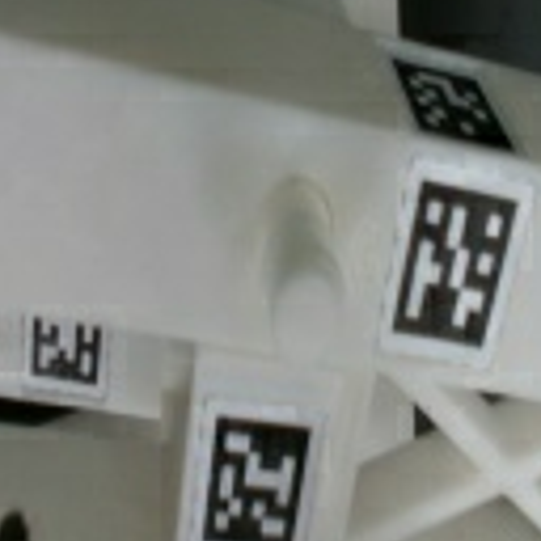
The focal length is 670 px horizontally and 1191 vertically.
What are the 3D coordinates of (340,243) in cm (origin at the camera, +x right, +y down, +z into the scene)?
(1.3, -0.3, 12.5)

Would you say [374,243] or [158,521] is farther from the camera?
[158,521]

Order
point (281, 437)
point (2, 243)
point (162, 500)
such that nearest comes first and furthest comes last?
point (2, 243) → point (281, 437) → point (162, 500)

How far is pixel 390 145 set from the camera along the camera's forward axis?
120 mm

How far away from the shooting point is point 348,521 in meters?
0.16

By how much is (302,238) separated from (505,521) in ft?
0.32

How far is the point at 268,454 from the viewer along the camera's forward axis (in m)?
0.14

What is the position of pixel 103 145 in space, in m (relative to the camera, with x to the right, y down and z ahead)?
(-0.028, -0.012, 0.113)

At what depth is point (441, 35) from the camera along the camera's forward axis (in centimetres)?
22.3

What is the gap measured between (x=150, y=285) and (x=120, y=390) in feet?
0.34

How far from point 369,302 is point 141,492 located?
0.07m

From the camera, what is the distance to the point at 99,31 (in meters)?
0.11

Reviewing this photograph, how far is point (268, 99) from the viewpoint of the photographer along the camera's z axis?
0.12m

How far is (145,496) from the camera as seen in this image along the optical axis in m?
0.16

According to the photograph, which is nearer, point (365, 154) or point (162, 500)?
point (365, 154)

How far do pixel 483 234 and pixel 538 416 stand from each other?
4.9 centimetres

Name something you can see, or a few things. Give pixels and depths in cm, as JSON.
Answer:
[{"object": "large white block", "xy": [171, 145], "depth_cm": 11.5}]

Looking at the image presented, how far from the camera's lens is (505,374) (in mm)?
139
